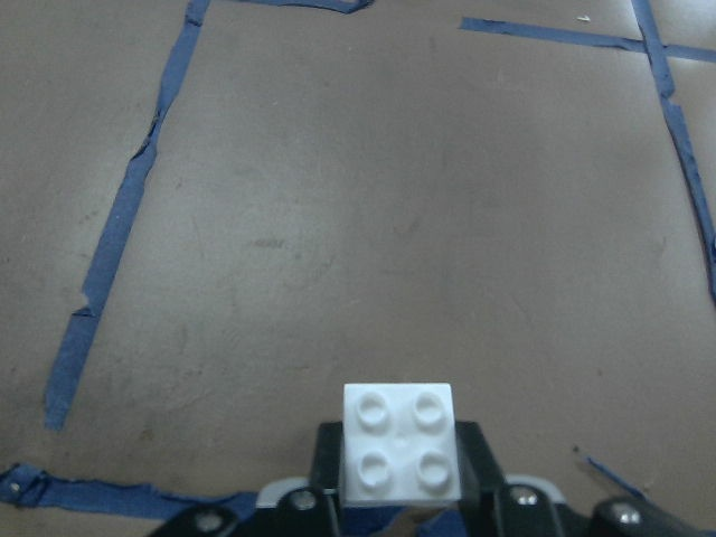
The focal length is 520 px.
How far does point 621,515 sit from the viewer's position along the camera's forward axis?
0.104m

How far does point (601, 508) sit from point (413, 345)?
9.1 cm

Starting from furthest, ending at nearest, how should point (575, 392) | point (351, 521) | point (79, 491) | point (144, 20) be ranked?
1. point (144, 20)
2. point (575, 392)
3. point (79, 491)
4. point (351, 521)

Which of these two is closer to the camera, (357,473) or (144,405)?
(357,473)

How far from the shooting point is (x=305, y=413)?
0.174m

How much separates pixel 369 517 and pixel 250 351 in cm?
6.7

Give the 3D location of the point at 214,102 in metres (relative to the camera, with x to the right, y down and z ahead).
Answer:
(-0.068, -0.074, 0.235)

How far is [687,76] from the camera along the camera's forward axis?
0.884 feet

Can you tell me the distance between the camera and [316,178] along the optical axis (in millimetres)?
220

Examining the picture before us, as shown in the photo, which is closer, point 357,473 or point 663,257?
point 357,473

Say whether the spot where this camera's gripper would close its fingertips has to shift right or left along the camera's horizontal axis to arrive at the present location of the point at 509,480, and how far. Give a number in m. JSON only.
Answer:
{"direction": "right", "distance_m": 0.023}

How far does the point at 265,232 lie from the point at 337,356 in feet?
0.191

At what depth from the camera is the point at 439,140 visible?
23.5 cm

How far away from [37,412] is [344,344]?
0.102 m

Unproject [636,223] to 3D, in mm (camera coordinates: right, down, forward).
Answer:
(117, -18, 222)

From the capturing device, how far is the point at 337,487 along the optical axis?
0.117 meters

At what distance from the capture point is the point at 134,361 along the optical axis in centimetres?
17.7

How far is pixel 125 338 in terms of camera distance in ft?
0.592

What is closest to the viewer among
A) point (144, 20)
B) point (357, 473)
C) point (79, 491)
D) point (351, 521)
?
point (351, 521)

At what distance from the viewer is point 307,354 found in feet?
0.601

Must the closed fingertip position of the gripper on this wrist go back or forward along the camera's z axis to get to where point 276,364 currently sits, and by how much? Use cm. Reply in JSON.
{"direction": "forward", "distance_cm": 2.1}

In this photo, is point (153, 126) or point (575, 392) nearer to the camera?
point (575, 392)

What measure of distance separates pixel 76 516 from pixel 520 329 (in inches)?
6.26

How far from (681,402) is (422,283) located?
103mm

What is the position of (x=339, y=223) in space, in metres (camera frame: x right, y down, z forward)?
(-0.010, -0.017, 0.210)

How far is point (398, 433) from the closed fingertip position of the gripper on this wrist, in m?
0.019

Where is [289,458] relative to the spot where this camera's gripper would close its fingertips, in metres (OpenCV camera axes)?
(-0.035, 0.002, 0.007)
